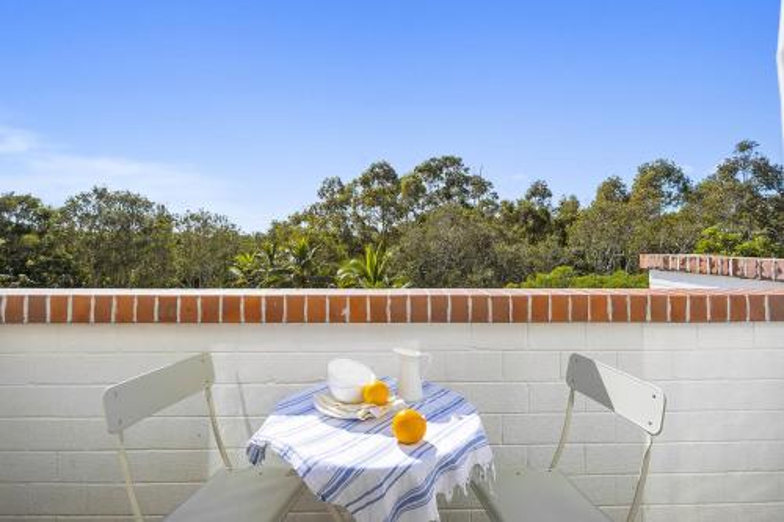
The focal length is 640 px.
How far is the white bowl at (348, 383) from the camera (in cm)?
185.4
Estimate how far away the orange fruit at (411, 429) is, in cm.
152.5
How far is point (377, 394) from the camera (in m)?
1.779
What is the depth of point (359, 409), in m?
1.773
